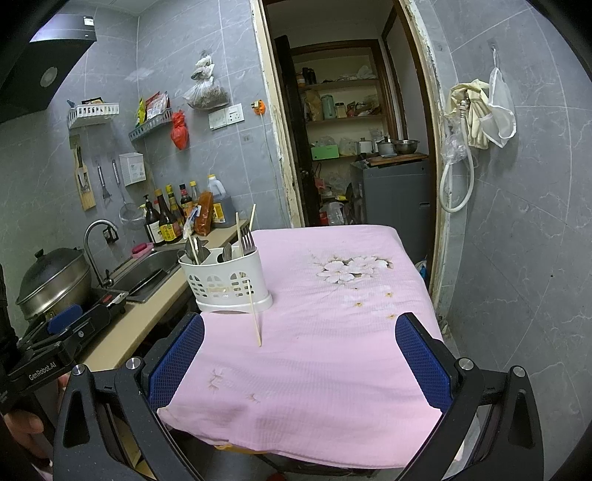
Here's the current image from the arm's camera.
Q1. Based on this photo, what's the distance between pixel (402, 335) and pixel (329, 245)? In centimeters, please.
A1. About 58.4 centimeters

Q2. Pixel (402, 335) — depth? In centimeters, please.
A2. About 10.0 centimeters

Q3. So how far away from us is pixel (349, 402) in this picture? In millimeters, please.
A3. About 231 millimeters

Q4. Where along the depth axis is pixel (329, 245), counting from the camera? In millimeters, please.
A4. About 679 millimeters

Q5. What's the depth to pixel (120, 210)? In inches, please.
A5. About 33.4 inches

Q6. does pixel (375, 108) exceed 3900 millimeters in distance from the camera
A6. No

